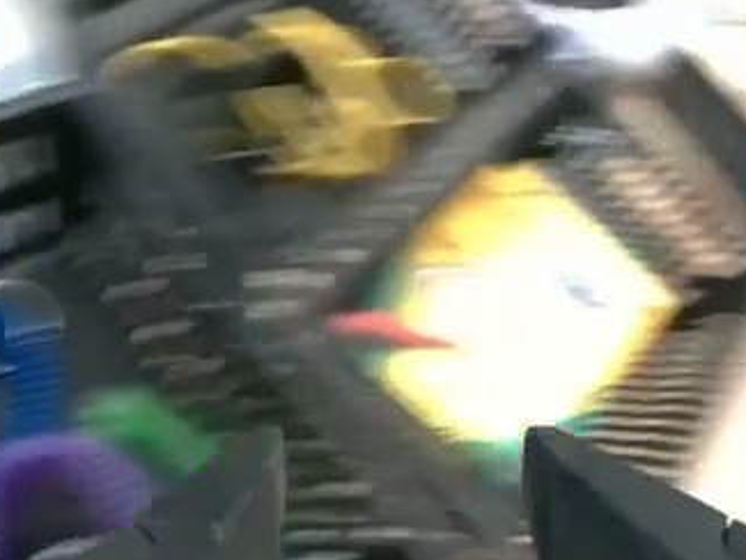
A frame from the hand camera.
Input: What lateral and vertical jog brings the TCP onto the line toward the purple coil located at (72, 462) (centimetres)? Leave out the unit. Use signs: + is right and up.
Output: -8, -4
